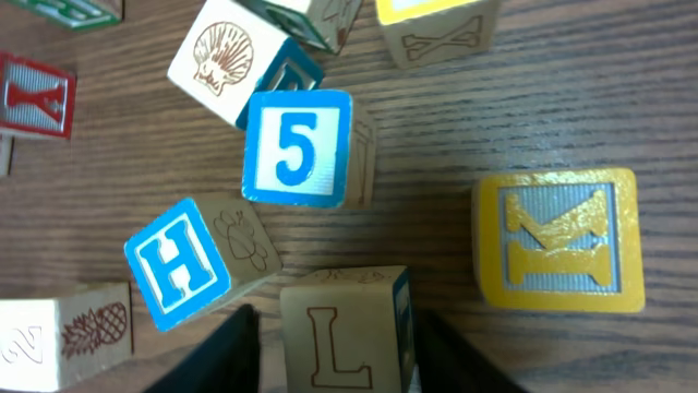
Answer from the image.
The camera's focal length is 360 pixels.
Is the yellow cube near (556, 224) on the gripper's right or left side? Right, that's it.
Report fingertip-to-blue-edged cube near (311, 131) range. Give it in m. roughly 0.052 meters
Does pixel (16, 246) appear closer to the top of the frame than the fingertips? Yes.
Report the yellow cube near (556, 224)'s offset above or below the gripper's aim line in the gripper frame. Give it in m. Looks like 0.034 meters up.
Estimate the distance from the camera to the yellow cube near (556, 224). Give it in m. It's roughly 0.074 meters from the lens.
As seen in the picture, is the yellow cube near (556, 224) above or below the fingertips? In the picture, the yellow cube near (556, 224) is above the fingertips.
